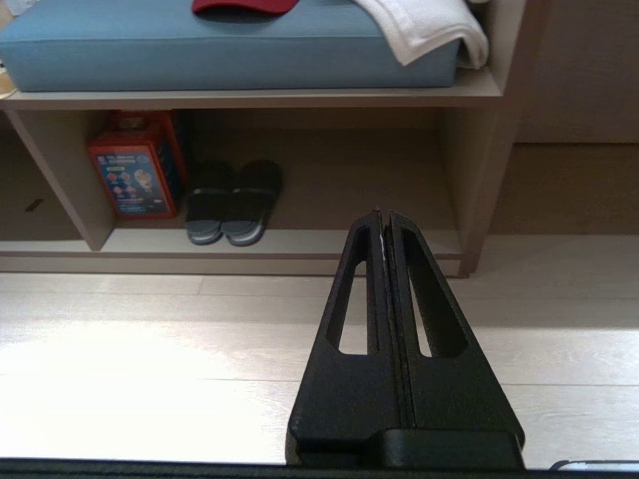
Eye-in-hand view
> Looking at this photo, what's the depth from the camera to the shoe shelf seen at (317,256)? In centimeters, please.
approximately 92.6cm
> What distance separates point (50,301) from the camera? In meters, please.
approximately 0.968m
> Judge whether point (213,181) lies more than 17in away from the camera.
yes
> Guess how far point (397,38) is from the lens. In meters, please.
approximately 0.617m
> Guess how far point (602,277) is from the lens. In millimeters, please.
approximately 916mm
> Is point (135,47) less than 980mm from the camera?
yes
